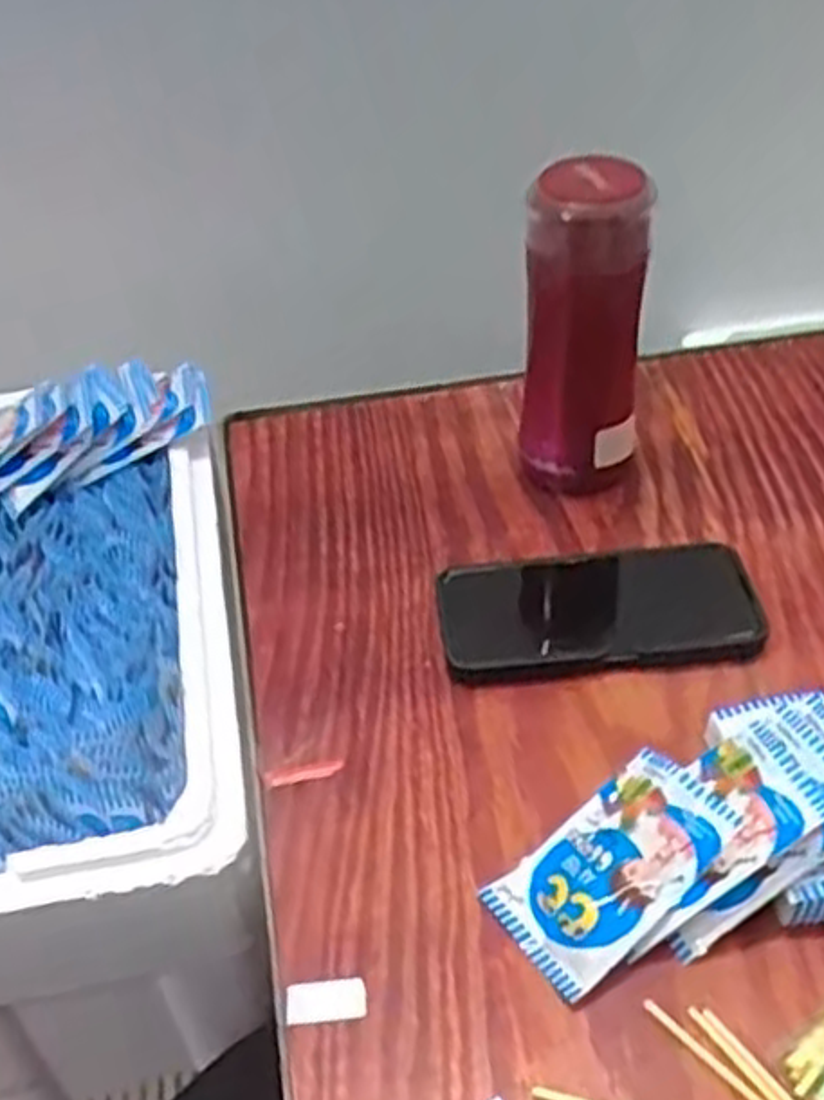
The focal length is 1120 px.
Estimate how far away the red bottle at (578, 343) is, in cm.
63.8
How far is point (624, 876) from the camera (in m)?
0.472
